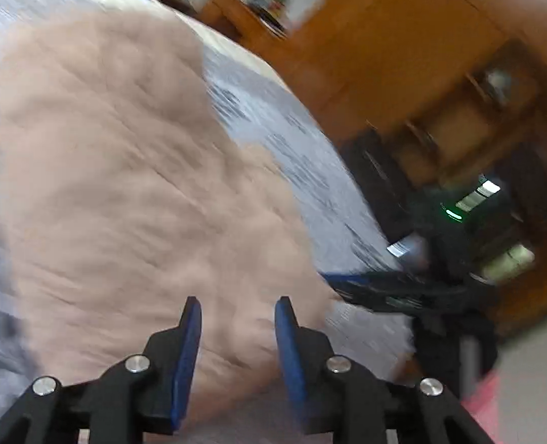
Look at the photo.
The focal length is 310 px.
Input: Is the surface at (395, 77) farther from the camera than the surface at (277, 407), or is it the other way around?
Output: the surface at (395, 77)
Input: Estimate the real-world distance between the surface at (382, 117) and the surface at (277, 407). No need to be exact.
Output: approximately 6 feet
Input: Between the surface at (335, 51) and the surface at (361, 280), which is nearer the lens?
Output: the surface at (361, 280)
Input: I'd like the distance from the camera to the surface at (382, 117). No need to be exact.
Output: approximately 5 feet
Input: Find the distance between the surface at (398, 60) and the camera. No need to be exact.
Output: approximately 5 feet
